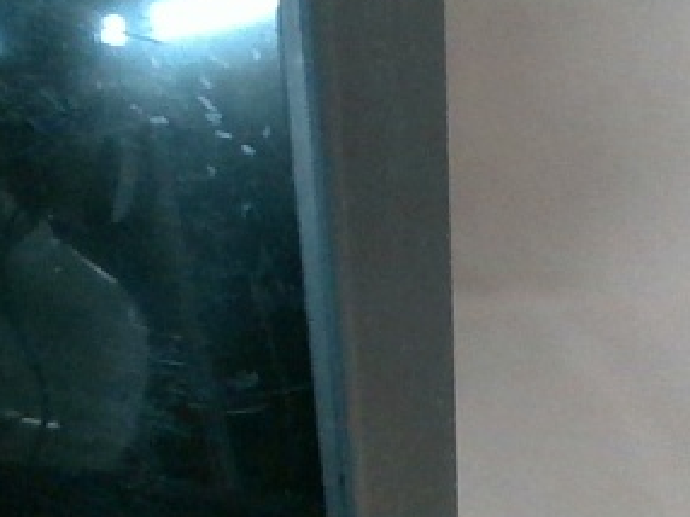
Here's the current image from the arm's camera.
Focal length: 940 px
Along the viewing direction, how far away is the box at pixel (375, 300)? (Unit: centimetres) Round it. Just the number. 14
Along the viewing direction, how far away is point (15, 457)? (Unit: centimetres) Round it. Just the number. 28
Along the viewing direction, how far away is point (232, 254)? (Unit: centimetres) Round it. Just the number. 24
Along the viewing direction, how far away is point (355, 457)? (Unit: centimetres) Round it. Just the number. 13
